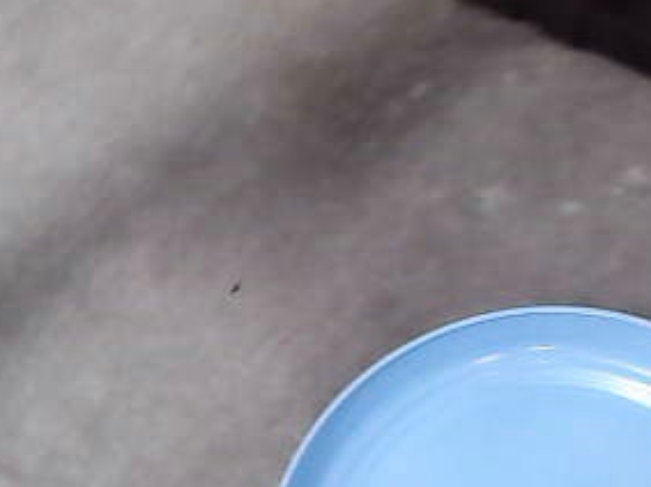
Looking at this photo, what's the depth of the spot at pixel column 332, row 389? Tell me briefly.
It's about 0.450 meters away.

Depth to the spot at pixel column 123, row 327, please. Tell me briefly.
Around 0.510 meters.

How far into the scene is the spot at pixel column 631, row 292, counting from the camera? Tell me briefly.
Estimated at 0.430 meters.

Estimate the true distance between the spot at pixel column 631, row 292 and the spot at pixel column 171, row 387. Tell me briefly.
roughly 0.209 meters

